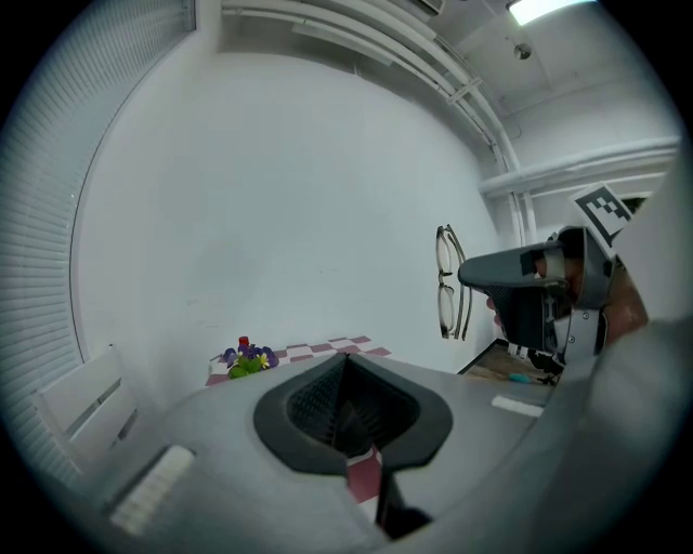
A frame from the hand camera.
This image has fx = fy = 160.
Determine whether the spot at pixel [265, 155] is positioned at a distance of less than 30 cm from the camera. True or false? Answer: false
Determine whether the spot at pixel [345, 325] is positioned at a distance of less than 100 cm from the camera. True or false? Answer: true
Determine whether the spot at pixel [473, 206] is positioned at a distance of less than 60 cm from the camera. True or false? Answer: false
Determine whether the spot at pixel [453, 225] is positioned at a distance of less than 50 cm from the camera. True or false? Answer: false
